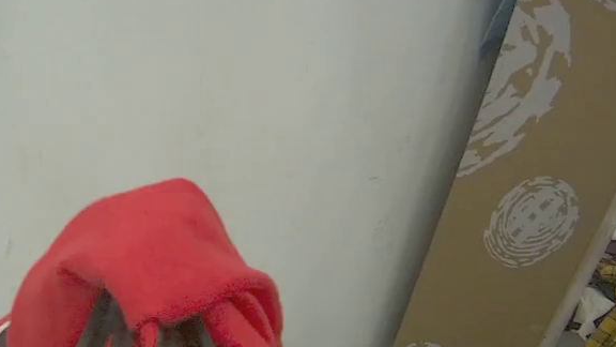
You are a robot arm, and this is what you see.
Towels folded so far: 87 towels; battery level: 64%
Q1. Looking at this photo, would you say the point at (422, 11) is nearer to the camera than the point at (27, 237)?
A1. no

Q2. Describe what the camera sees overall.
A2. A bunched piece of soft fabric fills the lower left, close to the camera, in front of a plain pale surface. On the right is a tan panel with swirling, light grey round patterns. A small cluttered area with some yellow shows at the lower right edge.

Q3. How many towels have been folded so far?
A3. 87 towels

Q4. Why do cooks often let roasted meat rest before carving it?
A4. Resting helps the meat hold on to more of its juices when it is cut.

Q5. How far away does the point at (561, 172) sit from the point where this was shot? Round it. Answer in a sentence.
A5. The depth is 103 cm.

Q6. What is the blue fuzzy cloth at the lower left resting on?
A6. The fuzzy cloth at the lower left is red, not blue, and it seems to be draped over or held by the gripper.

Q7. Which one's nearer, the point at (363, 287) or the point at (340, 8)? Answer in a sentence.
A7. Pretty sure it's the point at (340, 8).

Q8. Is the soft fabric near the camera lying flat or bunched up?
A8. Bunched up

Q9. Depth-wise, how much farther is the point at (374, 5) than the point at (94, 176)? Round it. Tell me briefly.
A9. About 29 cm.

